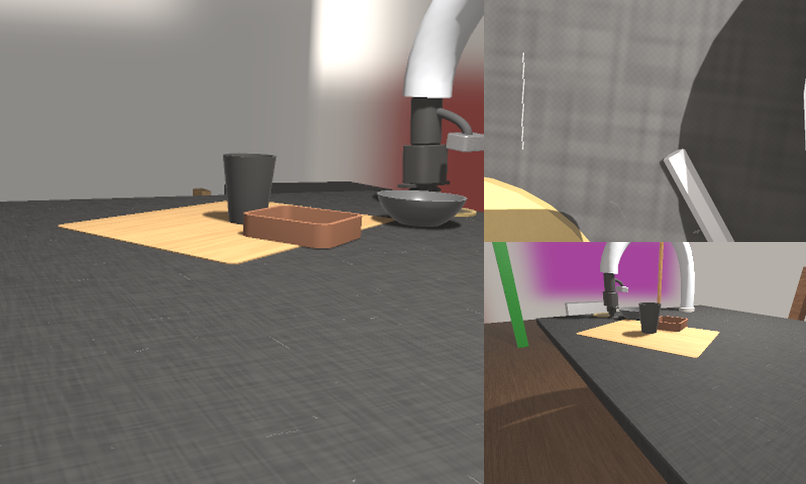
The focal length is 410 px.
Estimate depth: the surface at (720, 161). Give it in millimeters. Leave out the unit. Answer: 108
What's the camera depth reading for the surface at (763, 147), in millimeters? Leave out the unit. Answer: 108
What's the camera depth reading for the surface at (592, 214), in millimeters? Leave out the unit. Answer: 111
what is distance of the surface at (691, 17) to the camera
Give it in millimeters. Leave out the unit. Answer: 106
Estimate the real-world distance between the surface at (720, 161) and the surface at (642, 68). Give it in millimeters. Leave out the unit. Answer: 32
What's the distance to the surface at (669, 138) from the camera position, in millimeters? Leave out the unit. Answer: 108
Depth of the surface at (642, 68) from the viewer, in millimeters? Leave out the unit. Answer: 107
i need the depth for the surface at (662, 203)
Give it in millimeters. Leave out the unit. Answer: 110
